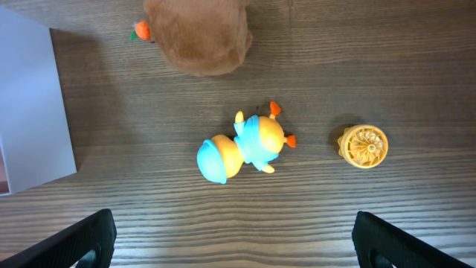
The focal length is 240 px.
Prompt: how far the yellow toy at (362, 141) from gripper fingers
Response: 23.4 cm

Prompt: How far is the brown plush toy at (202, 36) from where the fingertips are?
Response: 17.2 cm

